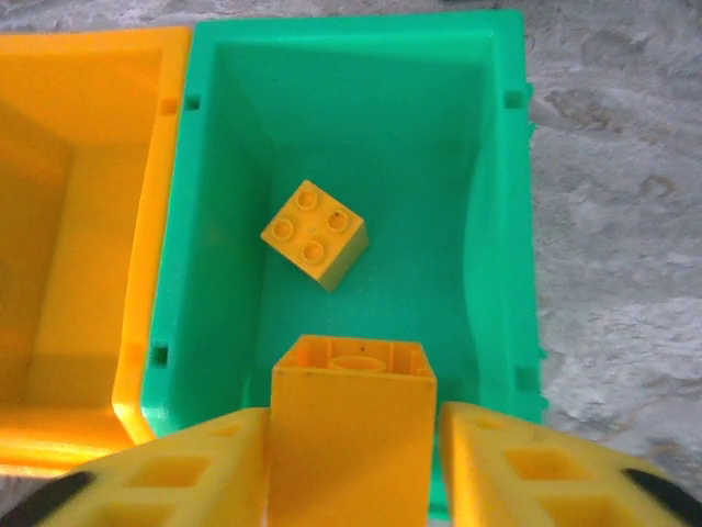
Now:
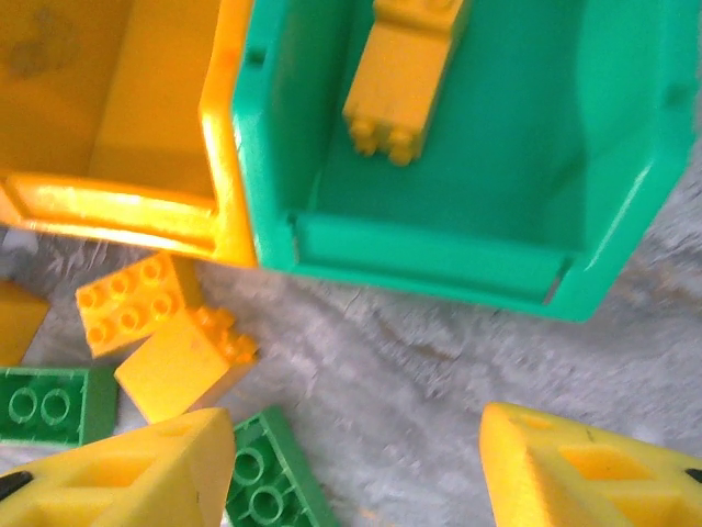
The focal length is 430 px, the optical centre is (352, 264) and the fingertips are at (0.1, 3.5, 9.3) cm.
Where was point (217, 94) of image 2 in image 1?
[127, 389]
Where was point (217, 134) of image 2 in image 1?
[132, 421]
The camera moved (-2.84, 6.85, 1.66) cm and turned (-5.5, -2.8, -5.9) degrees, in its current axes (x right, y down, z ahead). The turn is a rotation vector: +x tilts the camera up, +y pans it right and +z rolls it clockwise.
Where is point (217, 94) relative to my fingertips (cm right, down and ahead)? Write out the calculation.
In image 1: (127, 389)
Lens distortion: small
Without the rotation = (127, 389) rotated by (5.5, 2.8, 5.9) degrees = (148, 321)
Parallax in y = 321 − 94 = 227 px
Pixels from centre = 321 − 264 = 57 px
Depth = (focal length × move down − pixels from centre × move ahead) / parallax = (430 × 6.85 − 57 × 1.66) / 227 = (2945.5 − 94.62) / 227 = 2850.88 / 227 = 12.6 cm
Right of the camera = (x − centre x) × depth / focal length = (217 − 352) × 12.6 / 430 = -4.0 cm
Down from the camera = (y − centre y) × depth / focal length = (94 − 264) × 12.6 / 430 = -5.0 cm
From the fingertips = (right, down, depth) − fingertips = (-4.0, -5.0, 12.6) − (0.1, 3.5, 9.3) = (-4.1, -8.5, 3.3) cm
Between the fingers? no
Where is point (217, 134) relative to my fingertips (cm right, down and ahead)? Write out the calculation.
In image 1: (132, 421)
Lens distortion: small
Without the rotation = (132, 421) rotated by (5.5, 2.8, 5.9) degrees = (151, 352)
Parallax in y = 352 − 134 = 218 px
Pixels from centre = 352 − 264 = 88 px
Depth = (focal length × move down − pixels from centre × move ahead) / parallax = (430 × 6.85 − 88 × 1.66) / 218 = (2945.5 − 146.08) / 218 = 2799.42 / 218 = 12.8 cm
Right of the camera = (x − centre x) × depth / focal length = (217 − 352) × 12.8 / 430 = -4.0 cm
Down from the camera = (y − centre y) × depth / focal length = (134 − 264) × 12.8 / 430 = -3.9 cm
From the fingertips = (right, down, depth) − fingertips = (-4.0, -3.9, 12.8) − (0.1, 3.5, 9.3) = (-4.1, -7.4, 3.5) cm
Between the fingers? no
